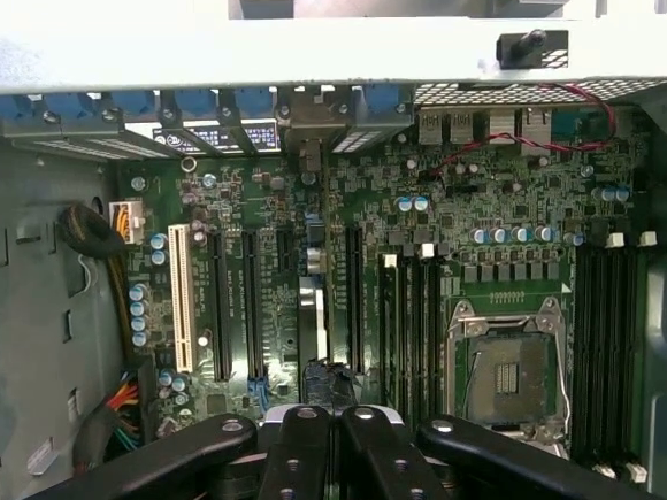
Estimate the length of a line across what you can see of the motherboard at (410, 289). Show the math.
Physical size ≈ 31.7 cm
Opposite edges: (130, 289), (641, 289)
Size in the image = 641 - 130 = 511 px
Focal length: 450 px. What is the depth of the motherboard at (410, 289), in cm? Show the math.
Distance from the camera = focal length · physical size / size in the image = 450 · 31.7 / 511 = 27.9 cm
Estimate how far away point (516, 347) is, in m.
0.285
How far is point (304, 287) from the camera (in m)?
0.218
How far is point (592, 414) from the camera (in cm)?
29.0
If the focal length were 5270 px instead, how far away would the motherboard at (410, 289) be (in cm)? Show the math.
Distance from the camera = focal length · physical size / size in the image = 5270 · 31.7 / 511 = 326.9 cm
